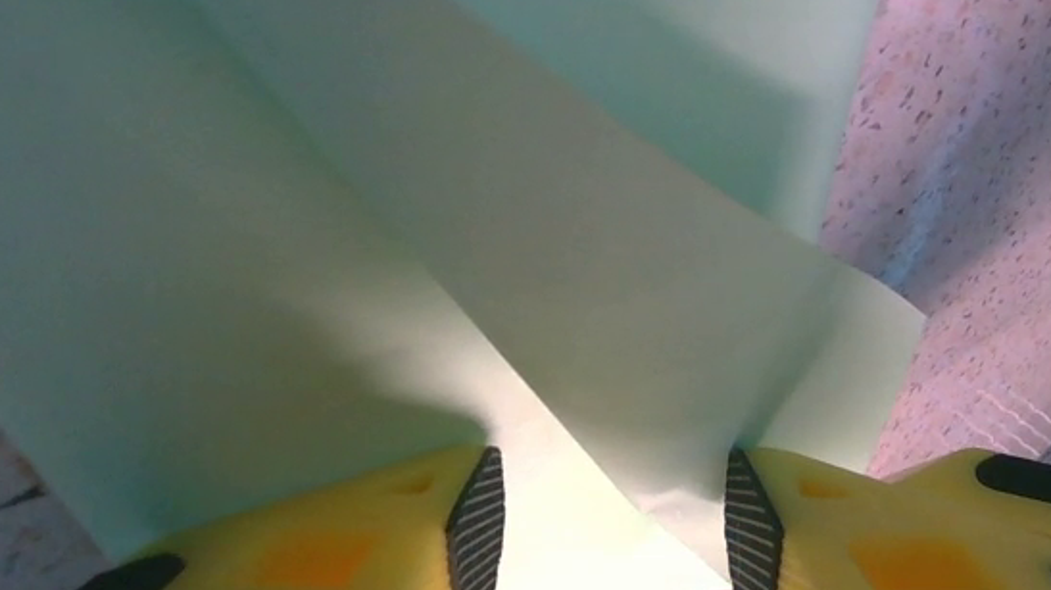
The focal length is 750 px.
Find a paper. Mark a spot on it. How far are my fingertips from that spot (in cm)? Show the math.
Where the fingertips would meet: at (613, 479), depth: about 9.3 cm
Paper: at (246, 348), depth: about 6.3 cm
Forward = object depth - fingertip depth = 6.3 - 9.3 = -3.0 cm
Right of the fingertips: about -3.2 cm
Down from the fingertips: about -2.2 cm
Total distance = sqrt(forward^2 + right^2 + down^2) = sqrt((-3.0)^2 + (-3.2)^2 + (-2.2)^2) = 4.9 cm
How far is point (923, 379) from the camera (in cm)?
20.4
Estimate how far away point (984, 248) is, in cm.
17.9
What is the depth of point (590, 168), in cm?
7.6
